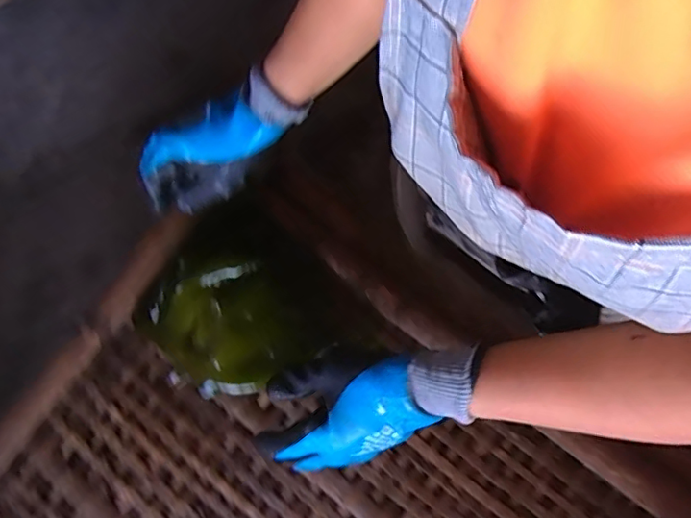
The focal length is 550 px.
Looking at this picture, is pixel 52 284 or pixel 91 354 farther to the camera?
pixel 52 284

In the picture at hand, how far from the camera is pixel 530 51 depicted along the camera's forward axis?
0.210 meters

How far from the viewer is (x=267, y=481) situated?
0.517m

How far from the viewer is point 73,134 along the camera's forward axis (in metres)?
1.430

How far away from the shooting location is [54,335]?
1385mm

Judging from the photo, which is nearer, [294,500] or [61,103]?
[294,500]

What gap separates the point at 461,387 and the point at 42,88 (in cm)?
147.0

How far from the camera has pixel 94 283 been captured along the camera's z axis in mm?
1407

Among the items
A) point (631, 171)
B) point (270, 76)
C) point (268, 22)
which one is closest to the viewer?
point (631, 171)

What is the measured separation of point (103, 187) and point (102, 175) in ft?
0.108

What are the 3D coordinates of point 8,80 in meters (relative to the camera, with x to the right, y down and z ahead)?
(-0.875, -0.464, 1.478)

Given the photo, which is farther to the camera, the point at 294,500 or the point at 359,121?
the point at 359,121

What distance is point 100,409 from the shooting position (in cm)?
54.9

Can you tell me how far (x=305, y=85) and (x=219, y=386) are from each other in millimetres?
297

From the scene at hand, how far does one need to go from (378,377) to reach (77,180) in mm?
1271

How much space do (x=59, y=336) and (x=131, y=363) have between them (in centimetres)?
97.3

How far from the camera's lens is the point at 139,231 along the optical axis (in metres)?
1.425

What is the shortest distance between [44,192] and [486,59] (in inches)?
56.47

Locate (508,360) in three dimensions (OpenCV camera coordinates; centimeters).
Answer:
(11.0, 6.8, 36.2)

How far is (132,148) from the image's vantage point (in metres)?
1.451

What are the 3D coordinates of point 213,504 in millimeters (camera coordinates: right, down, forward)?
(-121, 227, 509)

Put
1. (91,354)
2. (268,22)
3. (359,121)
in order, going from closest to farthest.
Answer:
(91,354) < (359,121) < (268,22)

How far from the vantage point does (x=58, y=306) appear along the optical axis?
1364mm
